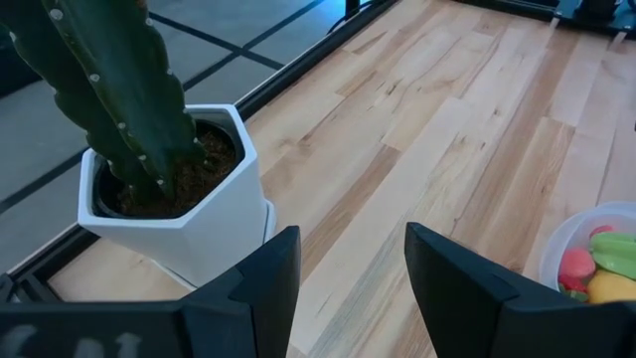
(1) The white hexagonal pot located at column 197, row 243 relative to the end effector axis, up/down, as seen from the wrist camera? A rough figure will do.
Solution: 0.07 m down
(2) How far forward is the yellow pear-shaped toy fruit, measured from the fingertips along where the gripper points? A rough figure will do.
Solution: Around 0.14 m
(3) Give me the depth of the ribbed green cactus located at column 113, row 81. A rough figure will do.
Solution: Around 0.17 m
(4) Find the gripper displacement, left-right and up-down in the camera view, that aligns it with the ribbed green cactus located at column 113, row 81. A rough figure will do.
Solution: 0.12 m left, then 0.05 m up
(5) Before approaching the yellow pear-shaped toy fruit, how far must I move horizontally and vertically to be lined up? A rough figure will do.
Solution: 0.24 m right, then 0.13 m down
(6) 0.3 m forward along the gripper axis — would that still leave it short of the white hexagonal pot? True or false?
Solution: False
